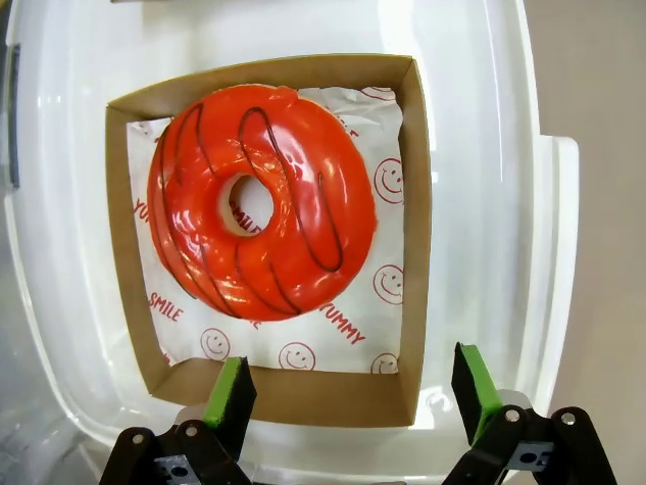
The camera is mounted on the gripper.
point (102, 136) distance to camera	17.6 cm.
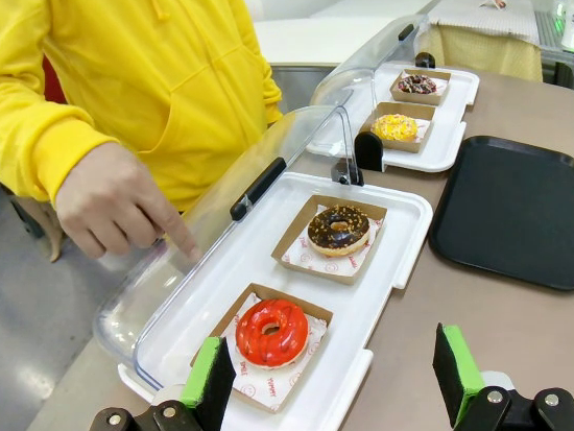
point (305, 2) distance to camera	195.8 cm.
